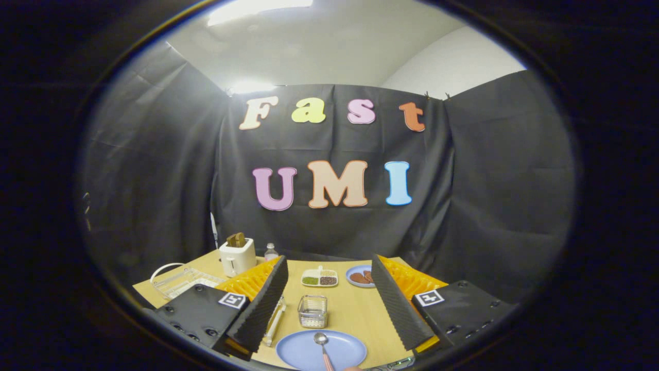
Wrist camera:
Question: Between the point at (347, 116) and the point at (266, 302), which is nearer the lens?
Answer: The point at (266, 302).

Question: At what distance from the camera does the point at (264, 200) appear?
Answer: Approximately 0.951 m.

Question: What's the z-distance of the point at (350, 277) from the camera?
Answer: Approximately 0.635 m.

